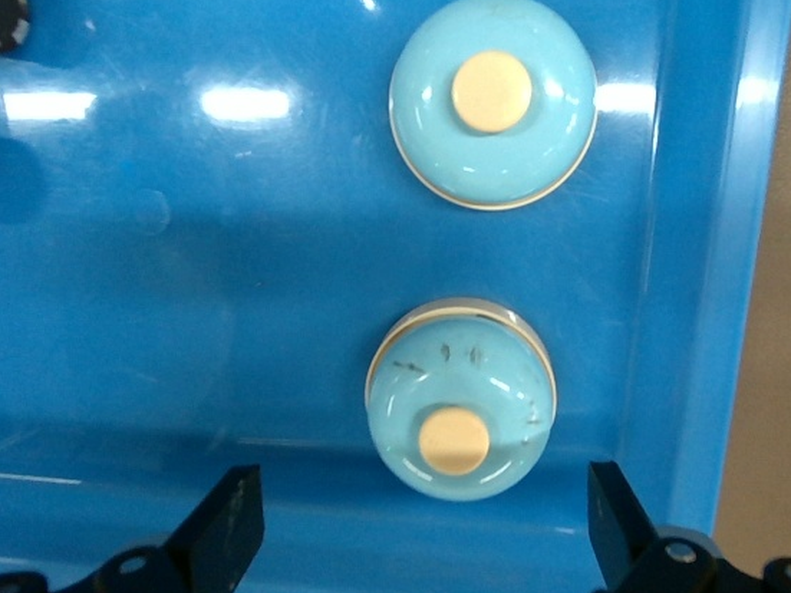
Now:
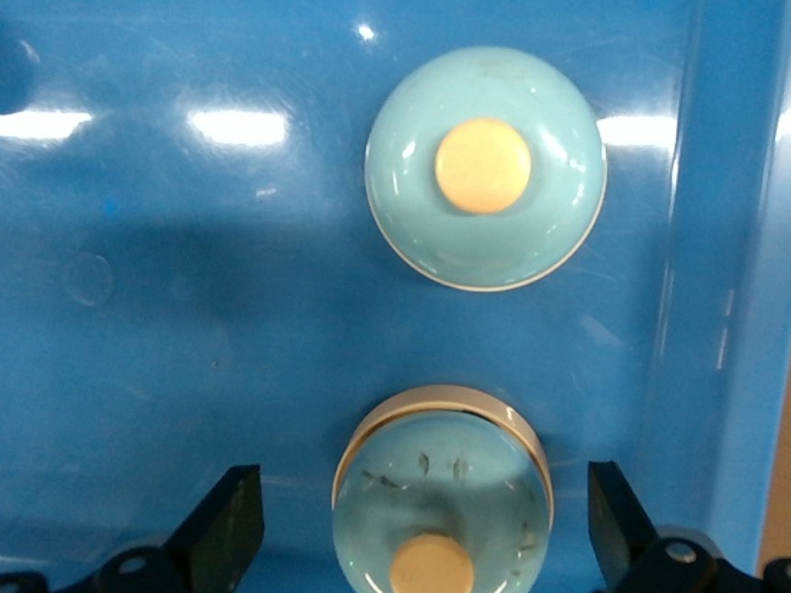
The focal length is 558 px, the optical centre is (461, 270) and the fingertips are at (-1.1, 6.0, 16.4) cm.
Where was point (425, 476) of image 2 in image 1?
[447, 361]
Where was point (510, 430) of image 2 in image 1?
[516, 329]
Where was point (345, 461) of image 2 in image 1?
[376, 361]
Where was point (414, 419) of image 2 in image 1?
[434, 322]
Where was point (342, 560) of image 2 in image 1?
[376, 439]
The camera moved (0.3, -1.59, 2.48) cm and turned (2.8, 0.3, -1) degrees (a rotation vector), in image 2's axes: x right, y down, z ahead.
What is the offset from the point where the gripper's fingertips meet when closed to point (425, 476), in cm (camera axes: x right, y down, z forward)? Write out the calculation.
In image 1: (447, 361)
Lens distortion: small
Corrected for the turn = (447, 361) rotated by (-2.8, -0.3, 1) degrees = (442, 389)
Shift in y = 389 - 476 = -87 px
Pixels from centre = 389 - 270 = 119 px
Depth = (focal length × move down - pixels from centre × move ahead) / shift = (558 × (-1.59) - 119 × 2.48) / (-87) = (-887.22 - 295.12) / (-87) = -1182.34 / (-87) = 13.6 cm
Right of the camera = (x - centre x) × depth / focal length = (425 - 461) × 13.6 / 558 = -0.9 cm
Down from the camera = (y - centre y) × depth / focal length = (476 - 270) × 13.6 / 558 = 5.0 cm
Offset = (right, down, depth) - fingertips = (-0.9, 5.0, 13.6) - (-1.1, 6.0, 16.4) = (0.2, -1.0, -2.8) cm
Between the fingers? maybe
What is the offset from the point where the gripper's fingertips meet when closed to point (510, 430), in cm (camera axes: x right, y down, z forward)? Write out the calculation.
In image 1: (516, 329)
Lens distortion: small
Corrected for the turn = (516, 329) rotated by (-2.8, -0.3, 1) degrees = (512, 358)
Shift in y = 358 - 430 = -72 px
Pixels from centre = 358 - 270 = 88 px
Depth = (focal length × move down - pixels from centre × move ahead) / shift = (558 × (-1.59) - 88 × 2.48) / (-72) = (-887.22 - 218.24) / (-72) = -1105.46 / (-72) = 15.4 cm
Right of the camera = (x - centre x) × depth / focal length = (510 - 461) × 15.4 / 558 = 1.4 cm
Down from the camera = (y - centre y) × depth / focal length = (430 - 270) × 15.4 / 558 = 4.4 cm
Offset = (right, down, depth) - fingertips = (1.4, 4.4, 15.4) - (-1.1, 6.0, 16.4) = (2.5, -1.6, -1.0) cm
Between the fingers? maybe
